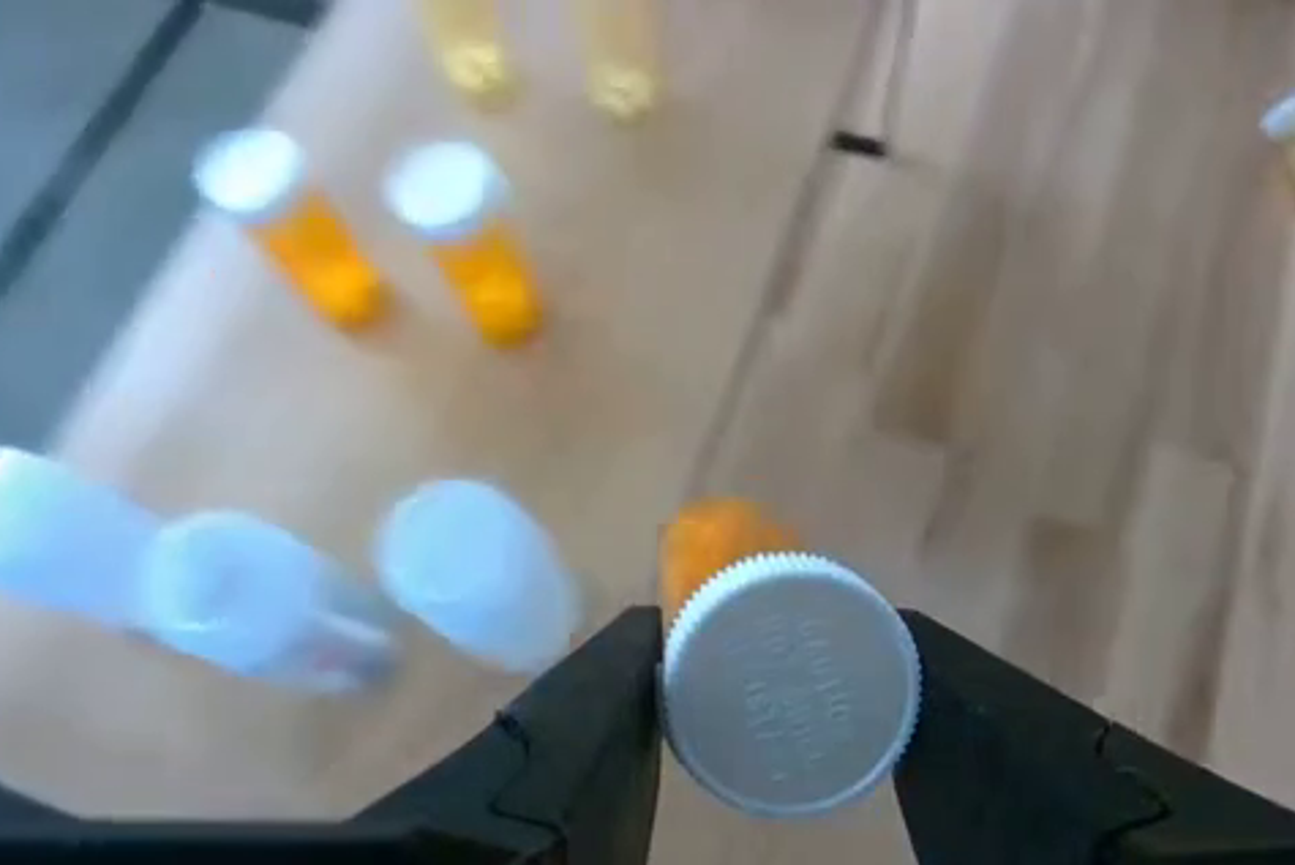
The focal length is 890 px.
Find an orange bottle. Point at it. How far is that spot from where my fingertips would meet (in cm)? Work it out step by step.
Where the fingertips would meet: at (788, 653), depth ≈ 11.0 cm
Orange bottle: at (767, 669), depth ≈ 8.9 cm
Ahead = object depth - fingertip depth = 8.9 - 11.0 = -2.1 cm
Right of the fingertips ≈ -0.4 cm
Down from the fingertips ≈ -0.2 cm
Distance = √(ahead² + right² + down²) = √((-2.1)² + (-0.4)² + (-0.2)²) = 2.1 cm
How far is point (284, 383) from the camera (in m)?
0.275
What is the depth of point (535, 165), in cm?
29.6
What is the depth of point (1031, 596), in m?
0.382
